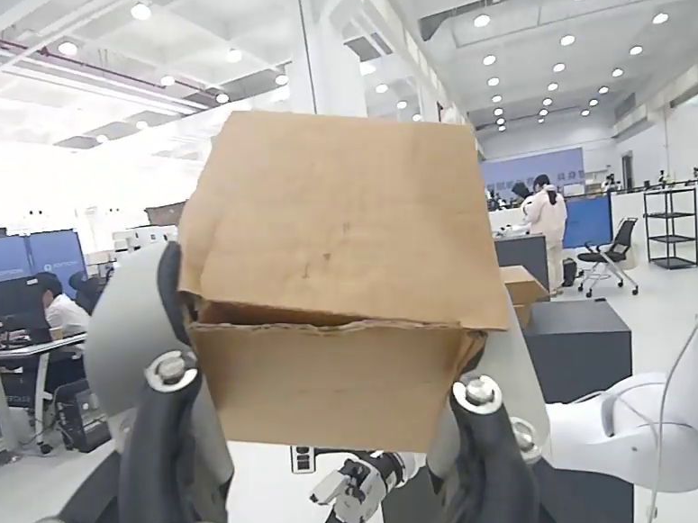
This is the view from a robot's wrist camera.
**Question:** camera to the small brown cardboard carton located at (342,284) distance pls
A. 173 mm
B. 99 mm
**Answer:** B

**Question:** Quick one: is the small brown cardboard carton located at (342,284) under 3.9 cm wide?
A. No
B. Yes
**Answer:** A

